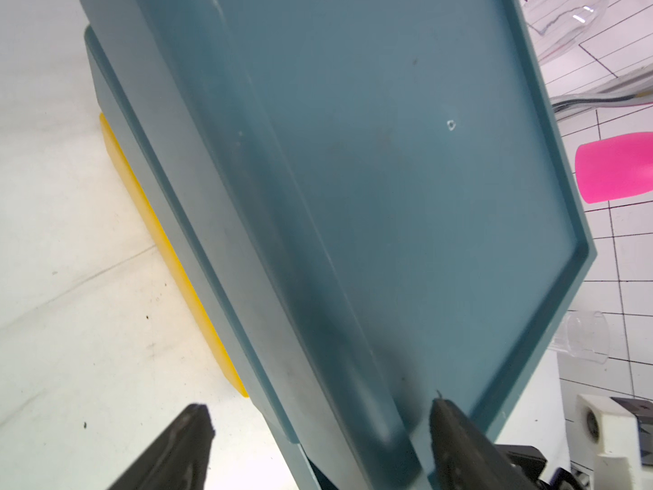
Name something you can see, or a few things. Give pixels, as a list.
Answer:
- yellow strip [172,259]

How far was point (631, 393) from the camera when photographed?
2.022 ft

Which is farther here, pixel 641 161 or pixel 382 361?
pixel 641 161

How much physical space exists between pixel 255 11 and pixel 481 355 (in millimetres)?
133

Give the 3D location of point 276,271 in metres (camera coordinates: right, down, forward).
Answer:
(-0.013, 0.006, 0.078)

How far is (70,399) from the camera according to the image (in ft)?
0.693

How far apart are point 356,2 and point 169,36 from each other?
6.4 centimetres

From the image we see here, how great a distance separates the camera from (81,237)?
0.222 meters

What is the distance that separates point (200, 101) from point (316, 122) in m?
0.034

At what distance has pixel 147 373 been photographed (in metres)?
0.241

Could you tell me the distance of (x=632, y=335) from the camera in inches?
24.15

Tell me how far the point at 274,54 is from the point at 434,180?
0.071 metres

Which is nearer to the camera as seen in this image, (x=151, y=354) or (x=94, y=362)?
(x=94, y=362)

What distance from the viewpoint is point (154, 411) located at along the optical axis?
0.242 m

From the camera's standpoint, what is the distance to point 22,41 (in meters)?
0.210

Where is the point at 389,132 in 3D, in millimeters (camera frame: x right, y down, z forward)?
(22, -37, 108)

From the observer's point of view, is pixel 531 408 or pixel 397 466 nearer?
pixel 397 466

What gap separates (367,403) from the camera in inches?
3.31
